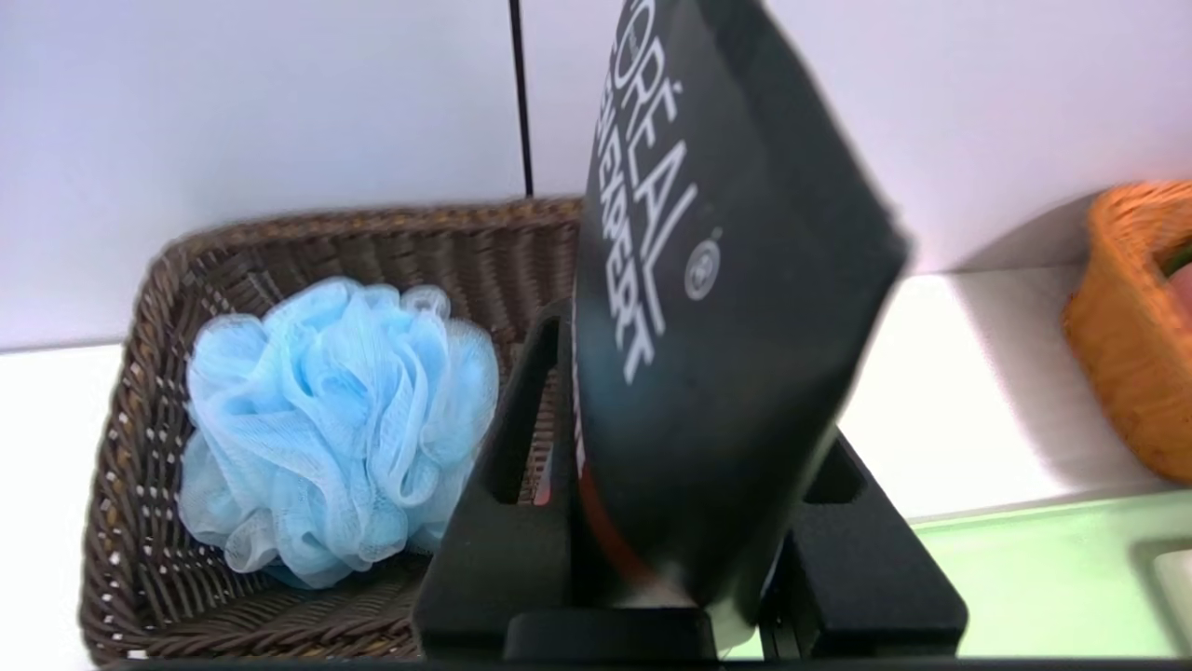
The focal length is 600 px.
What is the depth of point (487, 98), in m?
0.266
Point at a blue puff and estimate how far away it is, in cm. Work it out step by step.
Position in the image: (341, 385)
Edges: (328, 585), (349, 280)
Apparent size = √((349 - 328)² + (585 - 280)²) = 306 px
Physical size ≈ 13.3 cm
Distance = focal length · physical size / apparent size = 600 · 13.3 / 306 = 26.1 cm
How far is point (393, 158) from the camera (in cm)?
28.8
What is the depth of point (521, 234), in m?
0.310
